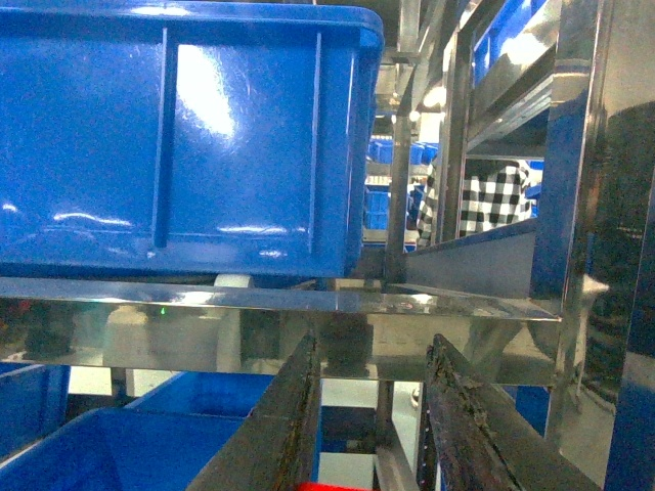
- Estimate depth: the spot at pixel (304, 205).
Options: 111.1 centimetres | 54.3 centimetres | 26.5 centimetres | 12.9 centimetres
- 26.5 centimetres
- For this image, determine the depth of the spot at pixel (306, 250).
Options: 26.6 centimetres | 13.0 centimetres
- 26.6 centimetres
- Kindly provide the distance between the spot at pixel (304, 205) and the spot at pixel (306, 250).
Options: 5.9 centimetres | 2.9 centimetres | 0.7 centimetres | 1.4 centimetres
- 2.9 centimetres
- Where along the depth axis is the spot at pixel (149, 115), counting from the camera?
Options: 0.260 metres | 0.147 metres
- 0.260 metres
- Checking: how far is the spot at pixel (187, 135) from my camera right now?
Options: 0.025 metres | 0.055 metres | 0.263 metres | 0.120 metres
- 0.263 metres
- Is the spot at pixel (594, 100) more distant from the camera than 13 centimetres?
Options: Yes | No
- Yes
